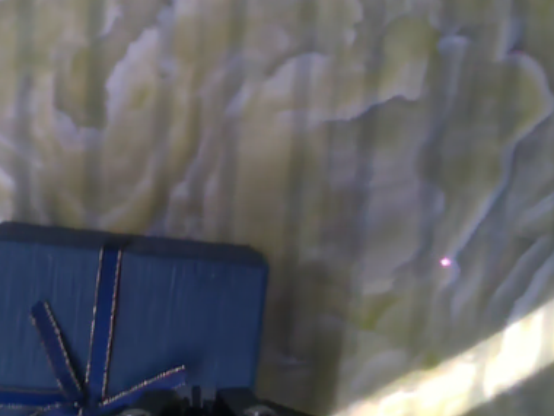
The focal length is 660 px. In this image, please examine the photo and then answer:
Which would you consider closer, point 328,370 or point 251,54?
point 251,54

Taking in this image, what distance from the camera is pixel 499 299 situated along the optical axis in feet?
1.343

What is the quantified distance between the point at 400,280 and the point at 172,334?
0.500 feet

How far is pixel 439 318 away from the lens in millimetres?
406

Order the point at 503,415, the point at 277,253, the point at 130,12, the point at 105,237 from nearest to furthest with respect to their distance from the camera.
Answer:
the point at 105,237 → the point at 130,12 → the point at 277,253 → the point at 503,415

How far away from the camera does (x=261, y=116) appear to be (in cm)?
38.0

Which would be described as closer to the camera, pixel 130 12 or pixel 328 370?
pixel 130 12

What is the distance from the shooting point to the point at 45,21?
0.359m

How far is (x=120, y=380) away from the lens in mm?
311

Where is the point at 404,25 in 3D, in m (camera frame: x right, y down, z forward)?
(0.072, -0.103, 0.385)

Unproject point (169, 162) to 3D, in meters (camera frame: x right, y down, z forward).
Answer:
(-0.062, -0.026, 0.376)

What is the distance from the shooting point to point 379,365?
0.405 metres

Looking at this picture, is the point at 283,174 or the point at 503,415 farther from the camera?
the point at 503,415

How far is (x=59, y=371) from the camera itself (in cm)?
30.6

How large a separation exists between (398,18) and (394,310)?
16.9 cm

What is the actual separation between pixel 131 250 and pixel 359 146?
151 millimetres

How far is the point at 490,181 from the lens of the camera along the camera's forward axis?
15.80 inches

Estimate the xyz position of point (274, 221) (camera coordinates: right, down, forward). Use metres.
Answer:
(-0.001, 0.008, 0.388)

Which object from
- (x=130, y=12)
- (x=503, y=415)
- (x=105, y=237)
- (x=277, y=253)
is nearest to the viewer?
(x=105, y=237)

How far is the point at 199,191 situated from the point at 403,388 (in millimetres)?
172

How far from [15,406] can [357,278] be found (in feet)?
0.667

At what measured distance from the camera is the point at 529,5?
39.3 cm

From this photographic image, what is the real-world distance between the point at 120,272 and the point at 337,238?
5.55 inches
